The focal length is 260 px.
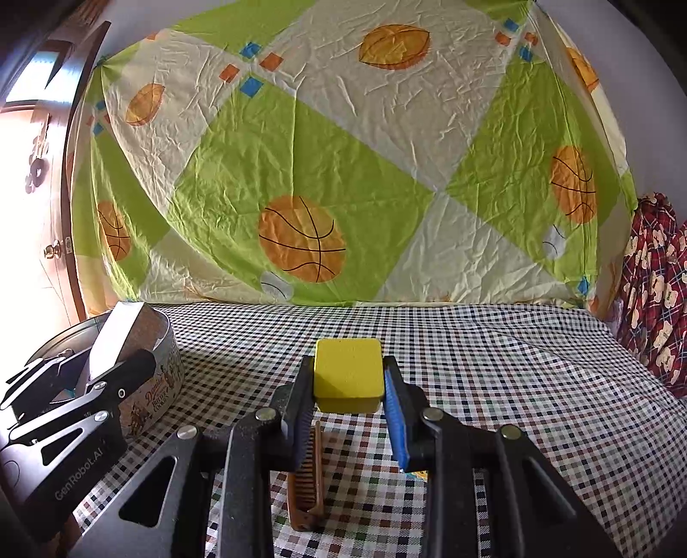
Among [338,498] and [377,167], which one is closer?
[338,498]

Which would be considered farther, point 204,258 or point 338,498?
point 204,258

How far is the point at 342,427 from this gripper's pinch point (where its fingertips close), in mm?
120

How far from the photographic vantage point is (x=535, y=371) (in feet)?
0.858

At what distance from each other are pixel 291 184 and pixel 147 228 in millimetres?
375

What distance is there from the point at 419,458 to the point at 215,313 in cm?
50.2

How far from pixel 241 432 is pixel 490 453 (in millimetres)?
73

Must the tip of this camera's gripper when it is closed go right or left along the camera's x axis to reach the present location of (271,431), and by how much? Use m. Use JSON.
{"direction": "left", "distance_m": 0.024}

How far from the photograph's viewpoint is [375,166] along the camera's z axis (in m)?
0.392

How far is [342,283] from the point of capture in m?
0.476

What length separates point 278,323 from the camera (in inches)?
17.07

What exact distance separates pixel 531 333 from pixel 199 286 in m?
0.645

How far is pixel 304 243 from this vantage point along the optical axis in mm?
447

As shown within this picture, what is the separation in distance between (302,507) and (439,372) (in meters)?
0.216

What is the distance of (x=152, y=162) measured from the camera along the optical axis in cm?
40.0

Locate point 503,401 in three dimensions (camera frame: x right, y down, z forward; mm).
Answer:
(163, 110, 225)

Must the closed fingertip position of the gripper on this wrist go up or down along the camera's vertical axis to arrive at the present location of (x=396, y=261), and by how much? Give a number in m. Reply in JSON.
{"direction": "up", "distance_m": 0.096}

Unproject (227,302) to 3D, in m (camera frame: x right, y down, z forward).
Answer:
(-0.256, 0.015, 0.529)

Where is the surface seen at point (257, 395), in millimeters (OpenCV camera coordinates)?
(-95, 107, 258)

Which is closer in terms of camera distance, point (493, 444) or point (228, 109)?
point (493, 444)

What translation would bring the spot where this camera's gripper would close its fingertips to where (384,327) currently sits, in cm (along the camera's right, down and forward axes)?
(5.8, 1.3, 27.7)

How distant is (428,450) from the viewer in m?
0.063

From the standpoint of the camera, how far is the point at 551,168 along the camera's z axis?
0.343m

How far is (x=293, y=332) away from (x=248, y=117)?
0.389 meters

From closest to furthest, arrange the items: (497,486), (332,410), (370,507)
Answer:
1. (497,486)
2. (332,410)
3. (370,507)

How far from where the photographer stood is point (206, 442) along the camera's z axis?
0.063 meters

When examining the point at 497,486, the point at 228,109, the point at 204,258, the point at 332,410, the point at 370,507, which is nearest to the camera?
the point at 497,486
